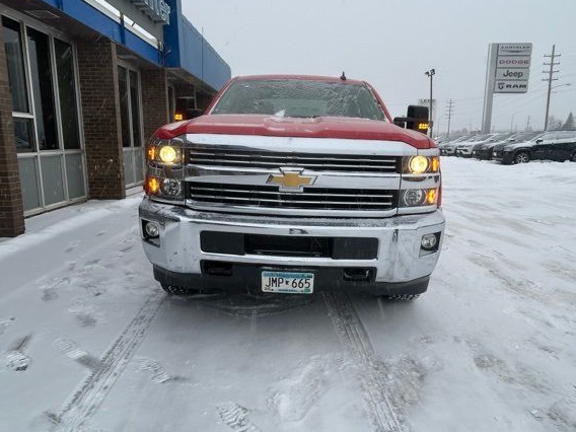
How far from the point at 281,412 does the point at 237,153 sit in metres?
1.54

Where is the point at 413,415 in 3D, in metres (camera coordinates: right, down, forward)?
(0.65, 1.03, 2.13)

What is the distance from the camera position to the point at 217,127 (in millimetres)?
2732

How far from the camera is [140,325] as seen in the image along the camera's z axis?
307 cm

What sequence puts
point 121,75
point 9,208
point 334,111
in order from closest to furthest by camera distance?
point 334,111 < point 9,208 < point 121,75

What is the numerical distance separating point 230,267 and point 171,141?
92cm

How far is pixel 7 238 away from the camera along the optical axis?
17.2ft

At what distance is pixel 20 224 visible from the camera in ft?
17.7

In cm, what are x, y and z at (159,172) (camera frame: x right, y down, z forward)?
(-87, -29, 285)

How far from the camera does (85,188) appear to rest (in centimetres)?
847

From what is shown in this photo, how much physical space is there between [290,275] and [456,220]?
536cm

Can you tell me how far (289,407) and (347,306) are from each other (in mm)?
1385

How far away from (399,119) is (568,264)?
2803 mm

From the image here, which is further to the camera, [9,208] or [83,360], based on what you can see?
[9,208]

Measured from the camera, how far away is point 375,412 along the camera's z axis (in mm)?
2151

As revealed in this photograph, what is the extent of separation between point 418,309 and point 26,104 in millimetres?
6602

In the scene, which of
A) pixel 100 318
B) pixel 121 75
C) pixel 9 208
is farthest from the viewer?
pixel 121 75

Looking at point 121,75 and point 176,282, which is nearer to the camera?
point 176,282

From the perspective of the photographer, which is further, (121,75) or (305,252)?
(121,75)

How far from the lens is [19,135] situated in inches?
252

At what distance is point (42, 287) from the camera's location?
12.3 ft

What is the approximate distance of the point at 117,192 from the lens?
28.3 feet

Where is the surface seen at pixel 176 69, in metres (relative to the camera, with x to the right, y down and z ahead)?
(-3.15, -4.16, 11.90)
